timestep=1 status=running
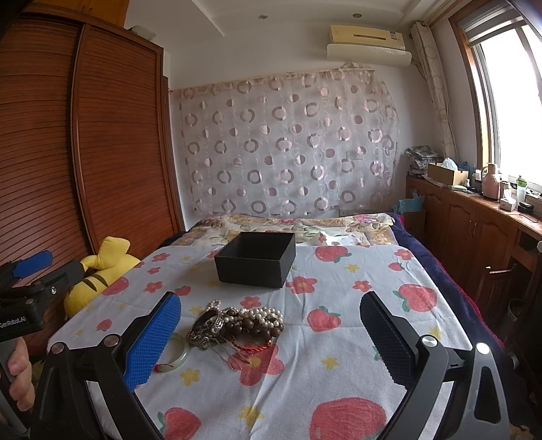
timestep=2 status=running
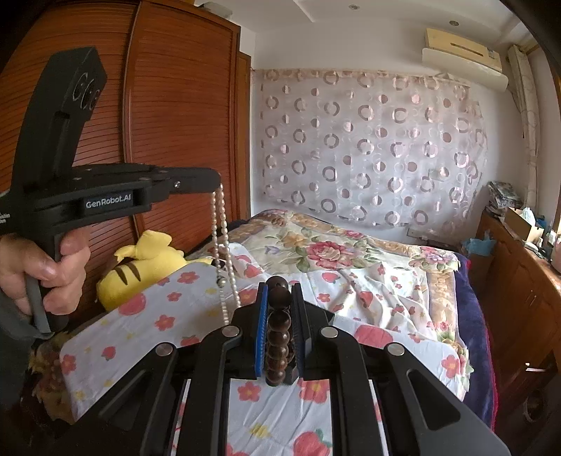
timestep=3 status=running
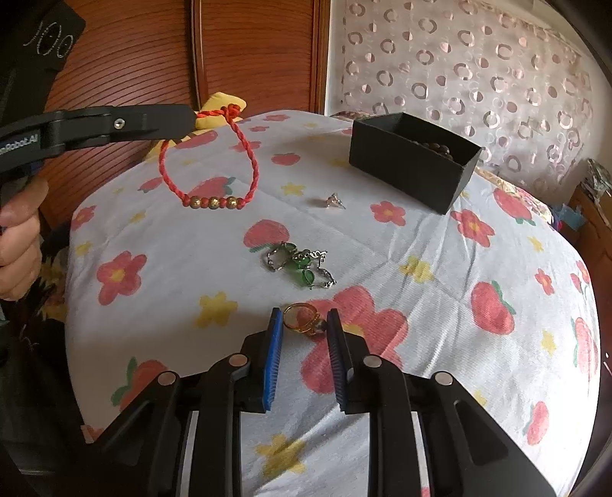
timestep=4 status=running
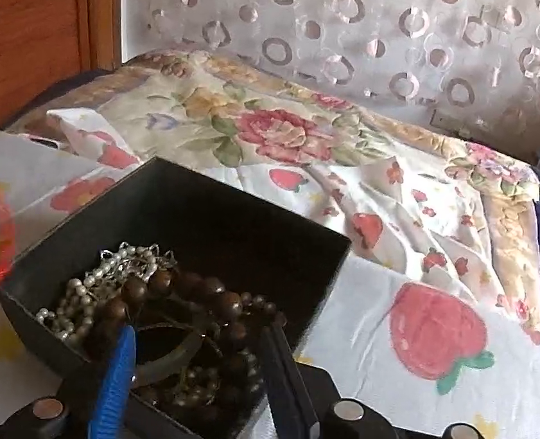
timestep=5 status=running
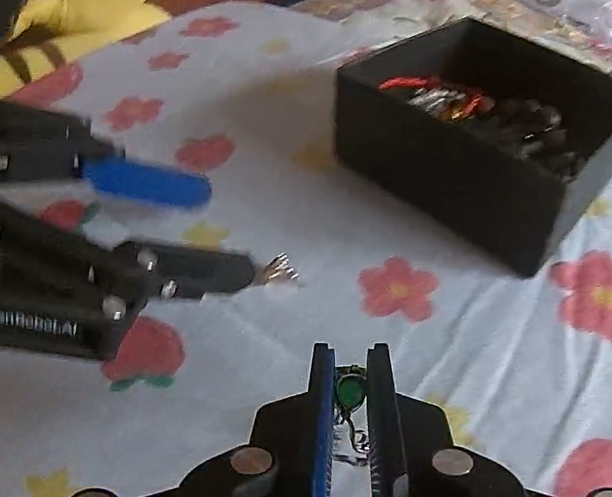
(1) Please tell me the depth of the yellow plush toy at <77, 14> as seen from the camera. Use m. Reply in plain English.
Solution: Estimated at 0.62 m.
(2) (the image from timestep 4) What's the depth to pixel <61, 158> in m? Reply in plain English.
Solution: Roughly 0.31 m.
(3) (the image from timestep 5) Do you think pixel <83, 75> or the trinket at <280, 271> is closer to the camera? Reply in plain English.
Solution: The trinket at <280, 271> is nearer.
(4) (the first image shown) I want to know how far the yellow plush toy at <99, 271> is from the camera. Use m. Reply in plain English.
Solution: The yellow plush toy at <99, 271> sits about 0.62 m away.
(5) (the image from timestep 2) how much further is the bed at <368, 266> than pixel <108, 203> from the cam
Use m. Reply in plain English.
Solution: The bed at <368, 266> is 0.95 m farther back.
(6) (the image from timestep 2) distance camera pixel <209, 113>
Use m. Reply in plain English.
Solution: 1.02 m or so.
